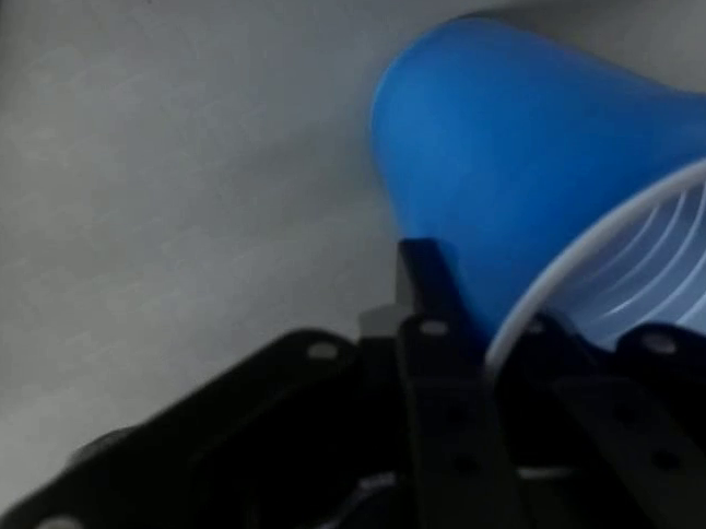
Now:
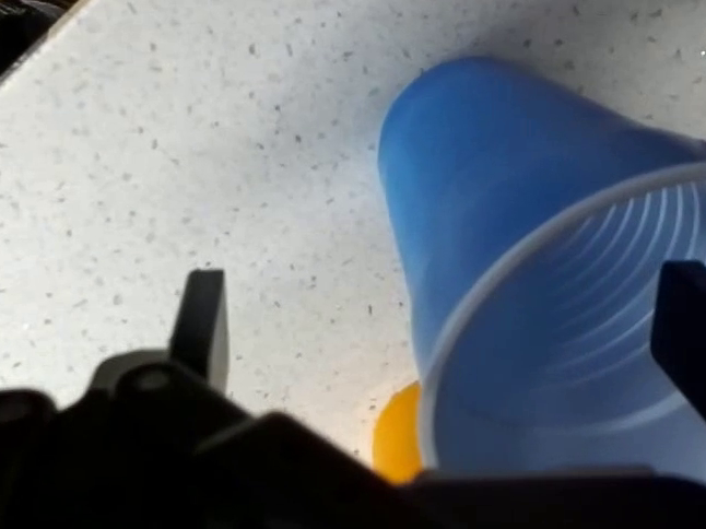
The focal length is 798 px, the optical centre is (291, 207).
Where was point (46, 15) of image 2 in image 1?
out of view
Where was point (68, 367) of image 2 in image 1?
out of view
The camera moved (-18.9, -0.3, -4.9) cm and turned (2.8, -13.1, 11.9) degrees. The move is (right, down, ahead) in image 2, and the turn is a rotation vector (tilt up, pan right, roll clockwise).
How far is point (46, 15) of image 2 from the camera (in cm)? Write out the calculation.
Match in image 1: out of view, so can't triangulate
Depth by eye ≈ 57.8 cm
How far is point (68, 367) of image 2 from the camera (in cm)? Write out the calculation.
Match in image 1: out of view, so can't triangulate
Depth by eye ≈ 27.4 cm
